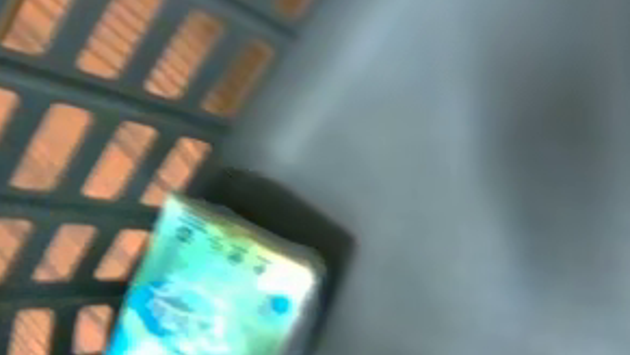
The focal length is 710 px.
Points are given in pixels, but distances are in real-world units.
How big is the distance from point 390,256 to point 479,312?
31 mm

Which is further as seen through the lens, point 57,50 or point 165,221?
point 165,221

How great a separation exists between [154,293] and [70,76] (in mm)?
70

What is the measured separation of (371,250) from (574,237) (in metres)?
0.060

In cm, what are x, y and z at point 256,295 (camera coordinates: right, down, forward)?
(-1.7, 3.4, 20.3)

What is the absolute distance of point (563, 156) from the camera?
0.627 ft

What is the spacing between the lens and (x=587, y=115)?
0.189m

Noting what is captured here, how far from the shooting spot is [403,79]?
0.699ft

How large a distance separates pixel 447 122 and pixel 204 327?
0.093 m

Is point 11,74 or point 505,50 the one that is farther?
point 505,50

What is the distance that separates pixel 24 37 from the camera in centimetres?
15.8

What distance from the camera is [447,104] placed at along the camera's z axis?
20.7 centimetres

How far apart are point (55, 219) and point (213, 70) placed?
0.200 ft

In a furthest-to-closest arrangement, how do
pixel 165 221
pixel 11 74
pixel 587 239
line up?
pixel 165 221 → pixel 587 239 → pixel 11 74

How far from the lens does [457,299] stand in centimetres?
20.2

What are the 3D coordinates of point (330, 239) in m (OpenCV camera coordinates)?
(0.005, 0.020, 0.221)

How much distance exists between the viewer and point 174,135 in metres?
0.208

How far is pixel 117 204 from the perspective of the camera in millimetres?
211

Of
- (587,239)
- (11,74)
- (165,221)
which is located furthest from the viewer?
(165,221)

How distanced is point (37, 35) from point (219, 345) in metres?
0.098

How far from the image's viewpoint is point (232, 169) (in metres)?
0.231

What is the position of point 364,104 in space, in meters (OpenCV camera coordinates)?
(0.015, -0.022, 0.218)

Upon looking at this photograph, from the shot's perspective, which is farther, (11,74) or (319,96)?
(319,96)
